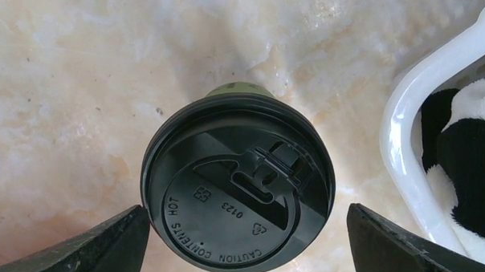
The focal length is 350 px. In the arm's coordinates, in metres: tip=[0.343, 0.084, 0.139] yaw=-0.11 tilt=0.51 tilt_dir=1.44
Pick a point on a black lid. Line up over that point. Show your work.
Black lid: at (238, 178)
Where the gripper would land: (248, 210)
Gap right in the image ≈ -0.003 m
Gap up in the image ≈ 0.018 m
Image right, in the arm's axes = (cos(yaw), sin(yaw)) = (cos(-0.11), sin(-0.11)) = (0.994, -0.110)
Image up, in the arm's axes = (-sin(yaw), cos(yaw)) = (0.110, 0.994)
Move = gap right * image right + gap up * image up = -0.003 * (0.994, -0.110) + 0.018 * (0.110, 0.994) = (-0.001, 0.018) m
New position = tip + move = (0.343, 0.084) + (-0.001, 0.018) = (0.342, 0.102) m
Distance to move = sqrt((-0.001)^2 + 0.018^2) = 0.018 m
Lined up before moving (within 0.02 m)? 0.018 < 0.02, so yes
